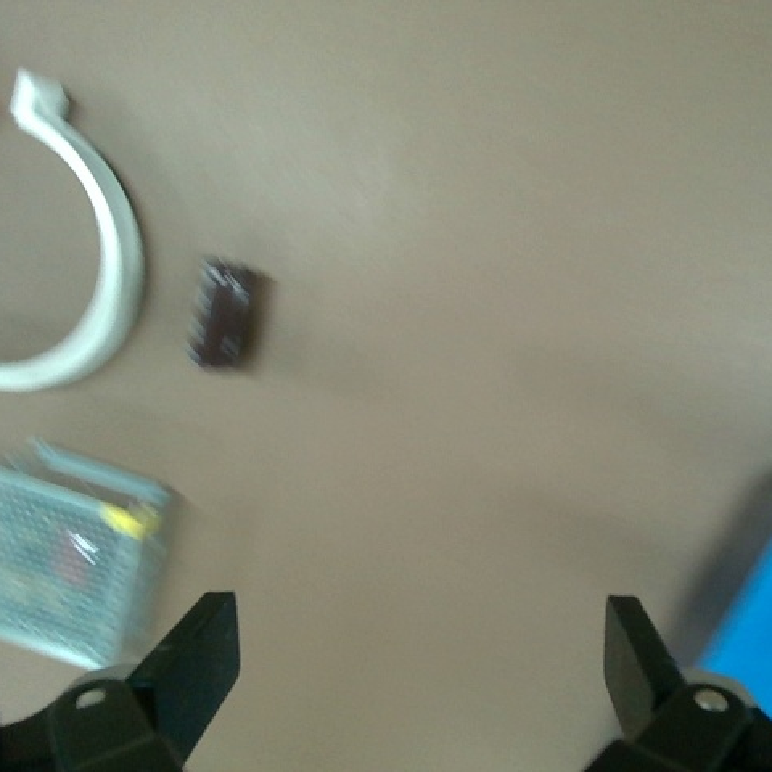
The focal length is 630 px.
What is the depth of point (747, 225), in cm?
34.2
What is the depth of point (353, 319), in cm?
37.2
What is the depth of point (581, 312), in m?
0.359
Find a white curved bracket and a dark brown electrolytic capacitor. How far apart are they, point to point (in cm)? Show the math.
White curved bracket: at (39, 108), depth ≈ 34.7 cm
Dark brown electrolytic capacitor: at (221, 328), depth ≈ 35.2 cm
Difference across the image ≈ 15.9 cm
Depth difference = 35.2 - 34.7 = 0.5 cm
Straight-line distance = √(difference across the image² + depth difference²) = √(15.9² + 0.5²) = 15.9 cm
